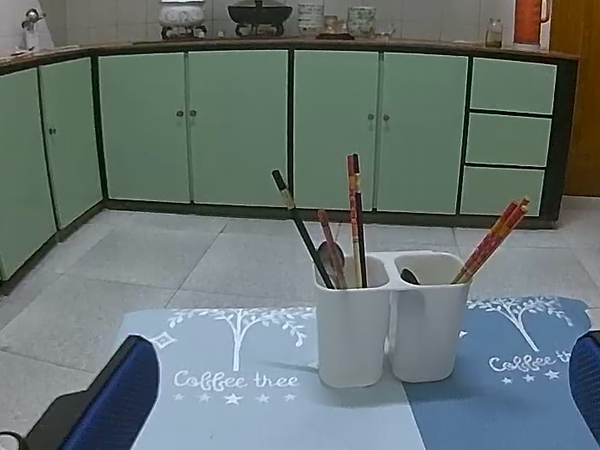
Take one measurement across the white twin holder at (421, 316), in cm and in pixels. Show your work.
Real size: about 14.1 cm
Opposite edges: (317, 321), (463, 317)
Size in pixels = sqrt((463 - 317)^2 + (321 - 317)^2) = 146 px
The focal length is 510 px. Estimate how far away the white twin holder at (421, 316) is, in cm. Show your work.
Distance from the camera = focal length * real size / size in pixels = 510 * 14.1 / 146 = 49.3 cm
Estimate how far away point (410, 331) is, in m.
0.485
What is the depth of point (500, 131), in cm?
208.4
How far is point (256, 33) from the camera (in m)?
2.241
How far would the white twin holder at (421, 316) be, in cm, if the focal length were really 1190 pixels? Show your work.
Distance from the camera = focal length * real size / size in pixels = 1190 * 14.1 / 146 = 114.9 cm
